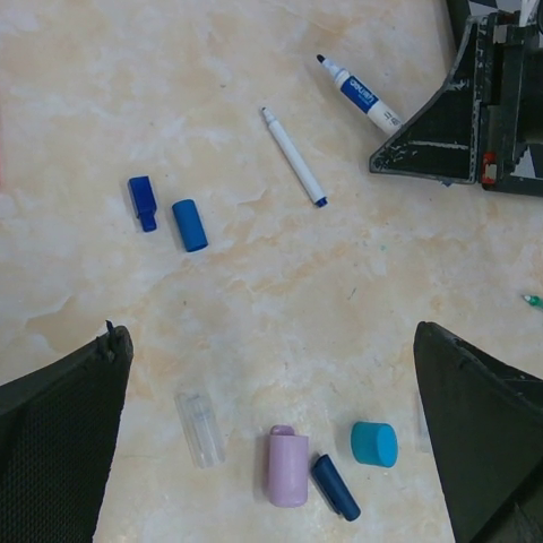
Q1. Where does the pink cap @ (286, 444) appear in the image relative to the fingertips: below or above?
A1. Below

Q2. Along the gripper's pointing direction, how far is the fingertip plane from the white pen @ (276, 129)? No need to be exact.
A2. 0.23 metres

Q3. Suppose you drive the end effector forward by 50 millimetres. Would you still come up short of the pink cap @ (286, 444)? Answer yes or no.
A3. No

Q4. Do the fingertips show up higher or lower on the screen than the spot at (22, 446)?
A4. Higher

